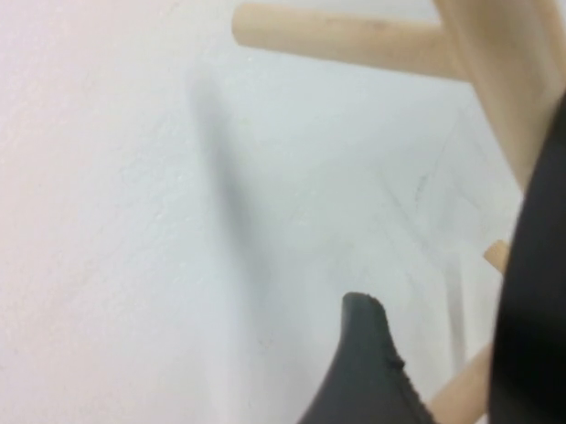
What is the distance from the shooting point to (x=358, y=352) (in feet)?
0.30

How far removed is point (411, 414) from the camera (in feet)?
0.24

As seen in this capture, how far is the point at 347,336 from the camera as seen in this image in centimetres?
9.7

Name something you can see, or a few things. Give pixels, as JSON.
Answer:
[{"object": "broad black curve", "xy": [539, 283]}]

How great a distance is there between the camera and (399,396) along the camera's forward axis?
0.08 metres

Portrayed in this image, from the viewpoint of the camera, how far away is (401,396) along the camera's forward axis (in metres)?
0.08

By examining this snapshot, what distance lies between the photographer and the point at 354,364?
0.287 ft
